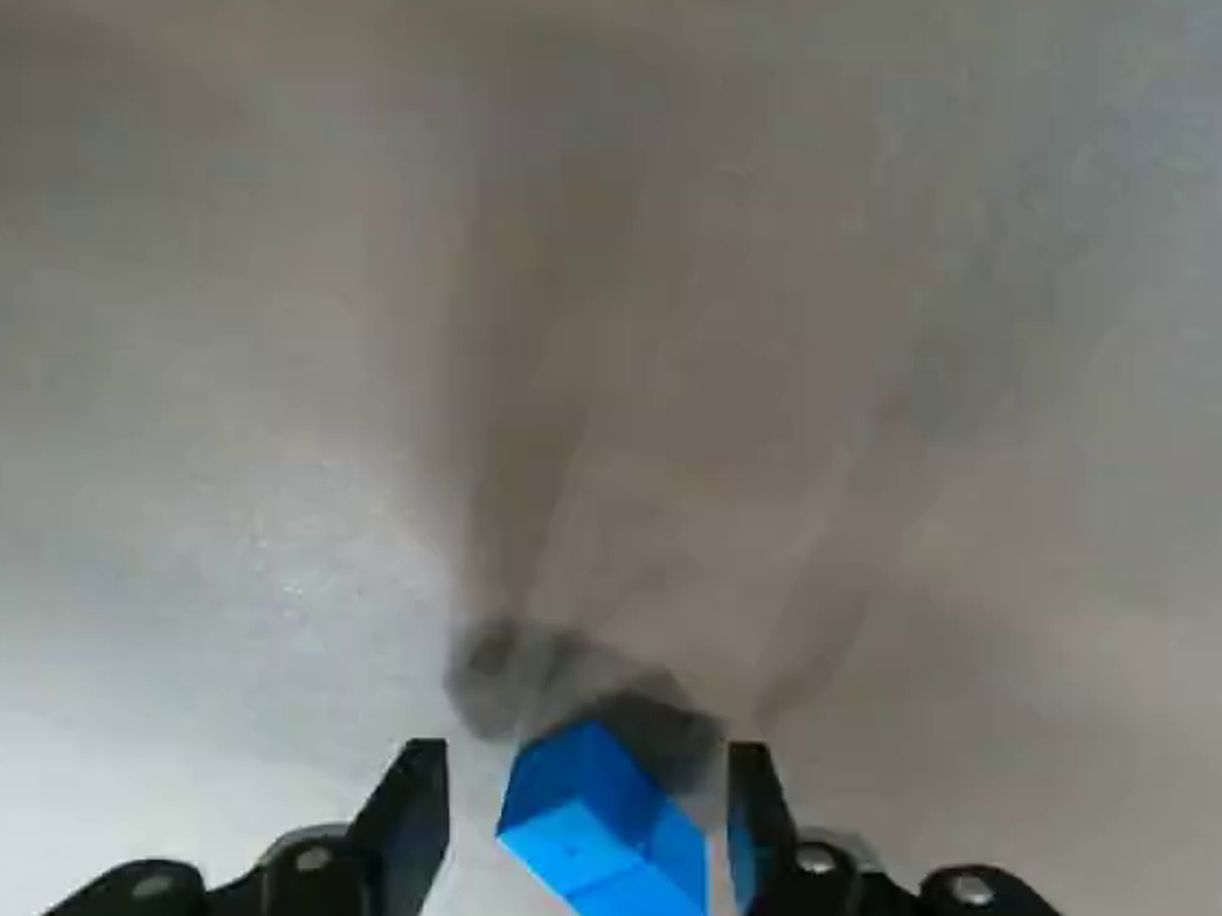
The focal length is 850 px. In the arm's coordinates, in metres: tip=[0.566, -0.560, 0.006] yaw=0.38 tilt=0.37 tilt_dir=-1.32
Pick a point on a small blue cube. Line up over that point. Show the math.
Small blue cube: pixel (597, 832)
Going straight down, the gripper lands at: (590, 779)
Offset right in the image ~ 0.003 m
Offset up in the image ~ 0.003 m
Image right, in the arm's axes = (cos(yaw), sin(yaw)) = (cos(0.38), sin(0.38)) = (0.929, 0.371)
Image up, in the arm's axes = (-sin(yaw), cos(yaw)) = (-0.371, 0.929)
Move = offset right * image right + offset up * image up = 0.003 * (0.929, 0.371) + 0.003 * (-0.371, 0.929) = (0.002, 0.004) m
Goal = tip + move = (0.566, -0.560) + (0.002, 0.004) = (0.568, -0.556) m
Length of the move = sqrt(0.002**2 + 0.004**2) = 0.004 m
Already lined up (within 0.02 m)? 0.004 < 0.02, so yes
